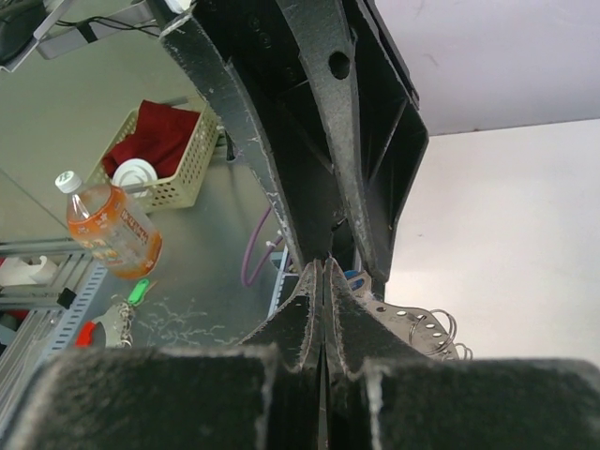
What's the depth to the basket @ <157, 151>, in centimetres? Round it.
87 centimeters
What's the depth to the bottle @ <110, 230>, in centimetres? Round it.
62 centimeters
What's the depth to pixel <110, 169>, in centimetres? Round it.
84 centimeters
What's the depth to pixel <439, 308>, in centimetres? Round it.
52 centimeters
What's the depth to pixel <544, 292>, in centimetres? Round it.
49 centimeters
What's the depth to pixel <1, 105>, in centimetres? Round it.
122 centimeters
Assess if pixel <5, 230> is at a larger distance from the camera than pixel <499, 376>. (yes/no)
yes
